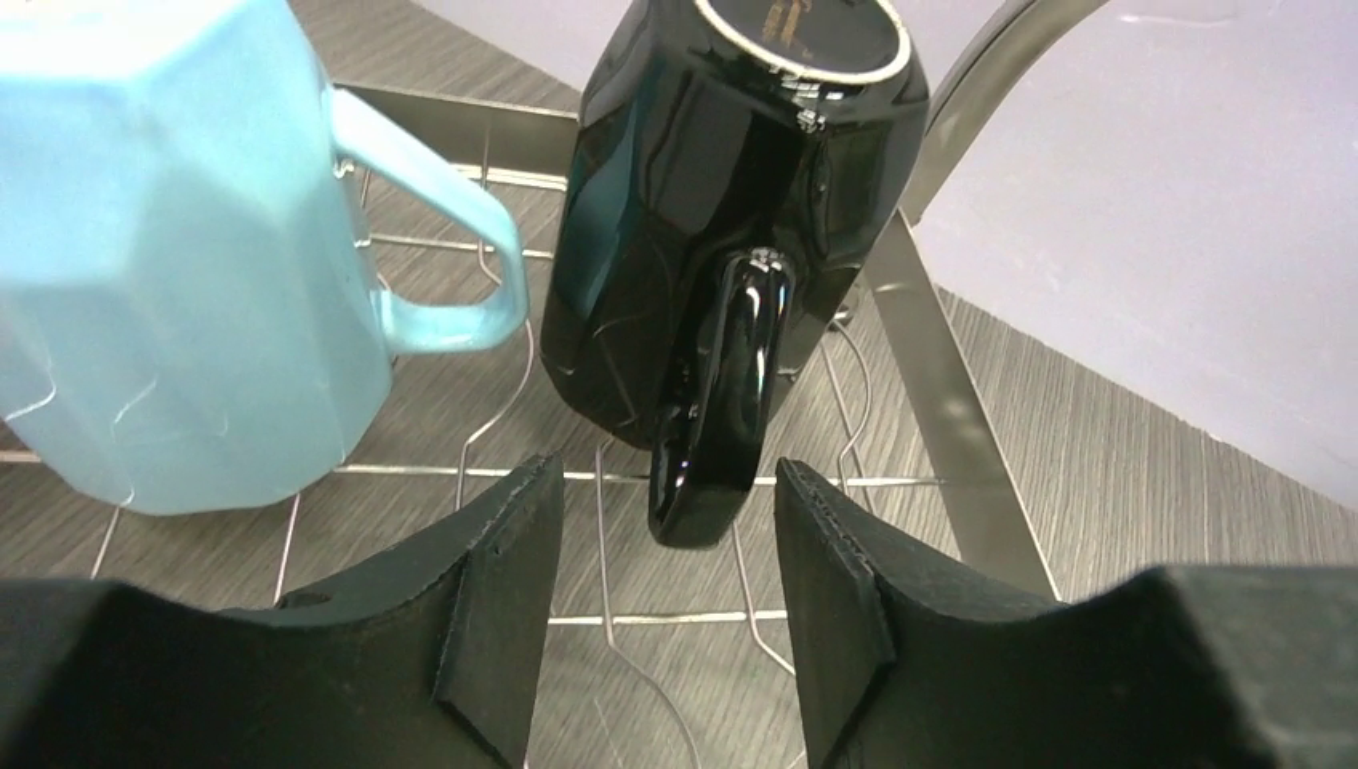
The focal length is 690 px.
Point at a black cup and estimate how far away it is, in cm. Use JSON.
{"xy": [737, 209], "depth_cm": 12.5}
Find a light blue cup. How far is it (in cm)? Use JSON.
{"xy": [176, 257], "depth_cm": 10.7}
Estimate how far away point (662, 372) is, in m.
0.15
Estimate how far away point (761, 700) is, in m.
0.22
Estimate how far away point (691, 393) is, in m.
0.14
